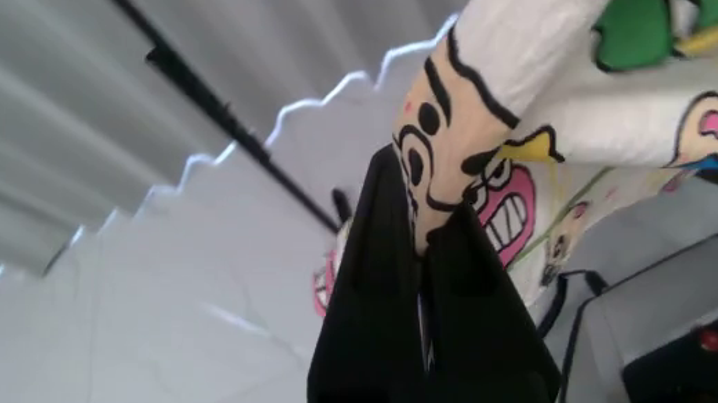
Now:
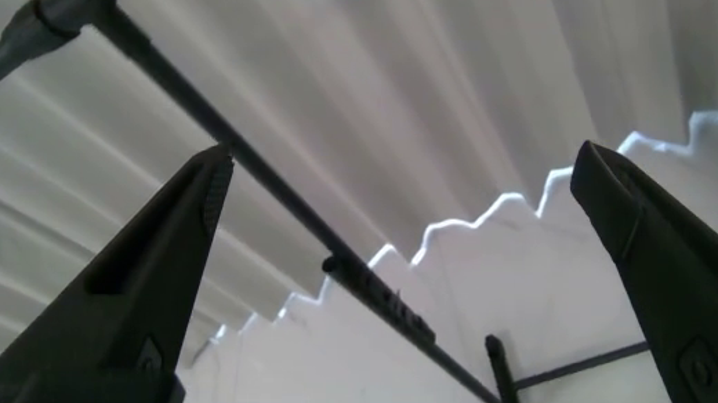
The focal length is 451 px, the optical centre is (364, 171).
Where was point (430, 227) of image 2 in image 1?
[283, 109]
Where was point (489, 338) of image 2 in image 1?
[335, 191]
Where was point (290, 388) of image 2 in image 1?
[156, 269]
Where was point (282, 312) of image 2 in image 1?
[142, 206]
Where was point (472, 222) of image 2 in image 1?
[321, 101]
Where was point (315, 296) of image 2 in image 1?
[176, 184]
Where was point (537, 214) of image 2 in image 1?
[376, 88]
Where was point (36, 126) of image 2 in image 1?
out of view
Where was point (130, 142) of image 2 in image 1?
out of view
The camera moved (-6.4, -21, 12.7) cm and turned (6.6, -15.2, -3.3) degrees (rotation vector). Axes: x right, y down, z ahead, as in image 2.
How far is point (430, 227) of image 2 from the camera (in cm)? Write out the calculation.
Same point in image 1: (283, 109)
Lens distortion: small
Without the rotation = (283, 109) rotated by (-6.6, 15.2, 3.3) degrees = (406, 161)
Disparity in y = 161 - 227 = -66 px
Pixels from centre = 161 - 171 = -10 px
Depth = (focal length · move down - pixels from centre · move ahead) / disparity = (451 · (-21) - (-10) · 12.7) / (-66) = (-9471 - (-127)) / (-66) = -9344 / (-66) = 141.6 cm
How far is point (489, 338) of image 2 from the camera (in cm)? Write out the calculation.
Same point in image 1: (335, 191)
Lens distortion: small
Without the rotation = (335, 191) rotated by (-6.6, 15.2, 3.3) degrees = (454, 246)
Disparity in y = 246 - 338 = -92 px
Pixels from centre = 246 - 171 = 75 px
Depth = (focal length · move down - pixels from centre · move ahead) / disparity = (451 · (-21) - 75 · 12.7) / (-92) = (-9471 - 952.5) / (-92) = -10423.5 / (-92) = 113.3 cm
